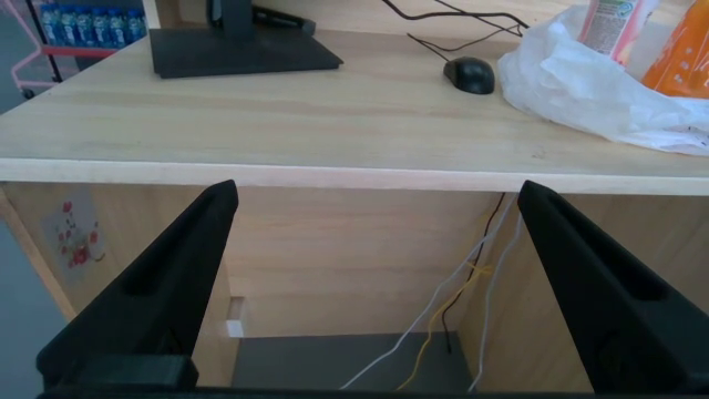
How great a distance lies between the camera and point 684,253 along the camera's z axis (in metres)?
0.51

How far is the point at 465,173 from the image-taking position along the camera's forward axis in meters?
0.28

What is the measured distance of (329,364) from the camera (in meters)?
1.12

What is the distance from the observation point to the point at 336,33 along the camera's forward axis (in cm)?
63.8

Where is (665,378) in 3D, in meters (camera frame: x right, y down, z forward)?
(0.059, 0.032, 0.070)

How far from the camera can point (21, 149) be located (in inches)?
10.29

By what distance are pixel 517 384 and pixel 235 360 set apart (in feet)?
2.58

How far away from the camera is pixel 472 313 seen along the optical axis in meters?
1.11

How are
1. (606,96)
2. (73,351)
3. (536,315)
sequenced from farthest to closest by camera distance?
(536,315) → (606,96) → (73,351)

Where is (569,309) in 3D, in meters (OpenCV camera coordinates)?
(0.061, 0.028, 0.102)

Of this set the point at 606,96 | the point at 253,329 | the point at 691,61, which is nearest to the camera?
the point at 606,96

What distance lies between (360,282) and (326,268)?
0.12m

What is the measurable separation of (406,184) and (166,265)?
215 millimetres

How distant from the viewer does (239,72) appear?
0.42 m

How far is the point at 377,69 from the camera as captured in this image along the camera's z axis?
0.49 m

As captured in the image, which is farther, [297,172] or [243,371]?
[243,371]

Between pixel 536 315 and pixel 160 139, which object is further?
pixel 536 315

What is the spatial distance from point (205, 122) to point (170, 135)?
36 millimetres

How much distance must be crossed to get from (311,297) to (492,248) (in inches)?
20.90

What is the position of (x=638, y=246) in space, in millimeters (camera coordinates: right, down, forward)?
(455, 60, 579)

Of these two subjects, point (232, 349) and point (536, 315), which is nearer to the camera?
point (536, 315)

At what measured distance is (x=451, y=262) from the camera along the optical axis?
1.03 m

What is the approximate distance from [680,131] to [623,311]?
35.7 centimetres
